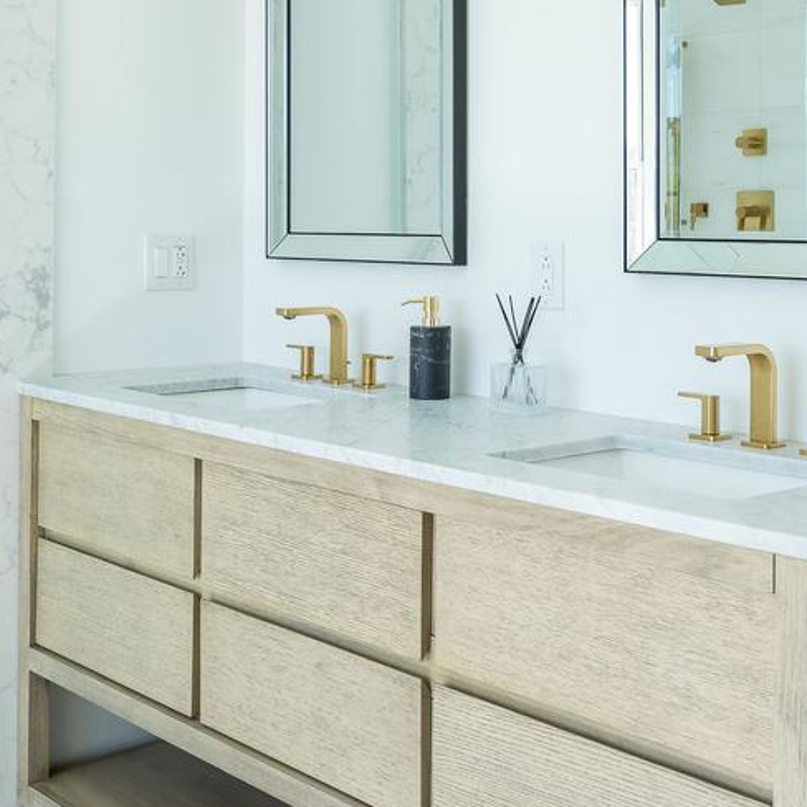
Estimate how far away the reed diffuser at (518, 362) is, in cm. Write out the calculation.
Edges: (527, 294), (527, 408)
Real size ≈ 19.9 cm
Size in the image = 408 − 294 = 114 px
Focal length ≈ 1410 px
Distance from the camera = focal length × real size ÷ size in the image = 1410 × 19.9 ÷ 114 = 246.1 cm
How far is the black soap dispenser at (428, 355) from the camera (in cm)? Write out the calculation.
Edges: (427, 295), (430, 402)
Real size ≈ 19.8 cm
Size in the image = √((430 − 427)² + (402 − 295)²) = 107 px
Distance from the camera = focal length × real size ÷ size in the image = 1410 × 19.8 ÷ 107 = 260.9 cm
